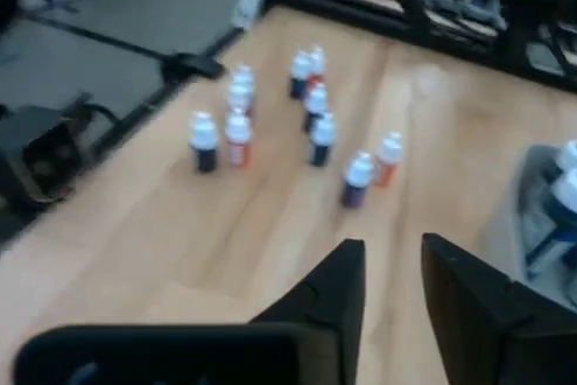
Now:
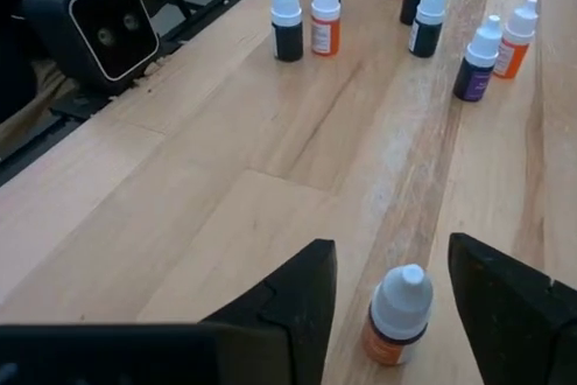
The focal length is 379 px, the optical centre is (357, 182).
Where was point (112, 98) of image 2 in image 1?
[39, 214]
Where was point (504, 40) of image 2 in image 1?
[378, 161]
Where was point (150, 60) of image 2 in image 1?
[78, 175]
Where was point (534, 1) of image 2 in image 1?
[398, 136]
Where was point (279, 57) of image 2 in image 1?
[198, 169]
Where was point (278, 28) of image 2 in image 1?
[197, 150]
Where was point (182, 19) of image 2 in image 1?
[109, 126]
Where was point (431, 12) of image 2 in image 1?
[323, 137]
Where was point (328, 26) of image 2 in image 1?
[240, 147]
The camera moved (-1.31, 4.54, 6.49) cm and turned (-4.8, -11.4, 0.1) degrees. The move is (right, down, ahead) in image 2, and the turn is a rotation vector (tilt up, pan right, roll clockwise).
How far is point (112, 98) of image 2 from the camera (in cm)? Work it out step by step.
Same point in image 1: (39, 214)
Lens distortion: small
Without the rotation = (39, 214) rotated by (4.8, 11.4, -0.1) degrees = (151, 180)
Parallax in y = 180 - 98 = 82 px
Pixels from centre = 180 - 182 = -2 px
Depth = (focal length * move down - pixels from centre * move ahead) / parallax = (379 * 4.54 - (-2) * 6.49) / 82 = (1720.66 - (-12.98)) / 82 = 1733.64 / 82 = 21.1 cm
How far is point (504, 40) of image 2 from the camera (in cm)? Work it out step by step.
Same point in image 1: (378, 161)
Lens distortion: small
Without the rotation = (378, 161) rotated by (4.8, 11.4, -0.1) degrees = (456, 128)
Parallax in y = 128 - 40 = 88 px
Pixels from centre = 128 - 182 = -54 px
Depth = (focal length * move down - pixels from centre * move ahead) / parallax = (379 * 4.54 - (-54) * 6.49) / 88 = (1720.66 - (-350.46)) / 88 = 2071.12 / 88 = 23.5 cm
